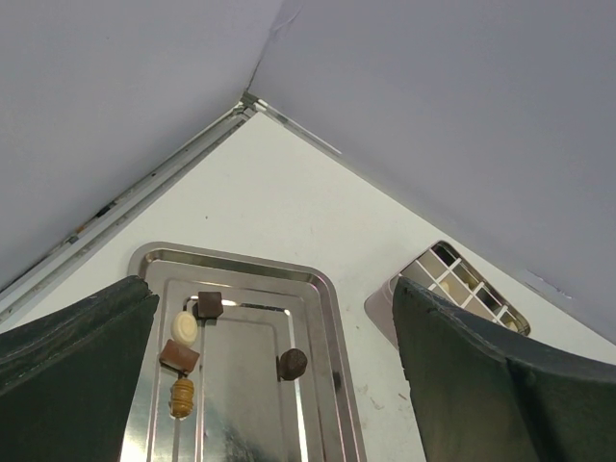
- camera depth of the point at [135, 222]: 20 inches.
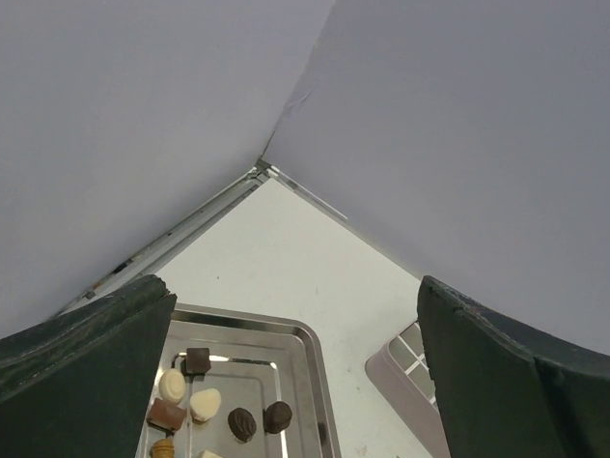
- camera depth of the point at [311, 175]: 33 inches.
